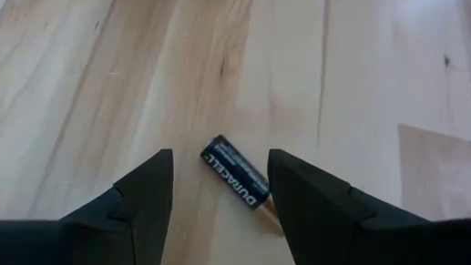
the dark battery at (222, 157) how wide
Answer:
0.012 meters
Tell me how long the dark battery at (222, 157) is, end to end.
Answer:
0.033 meters
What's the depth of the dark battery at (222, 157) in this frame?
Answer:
0.126 meters
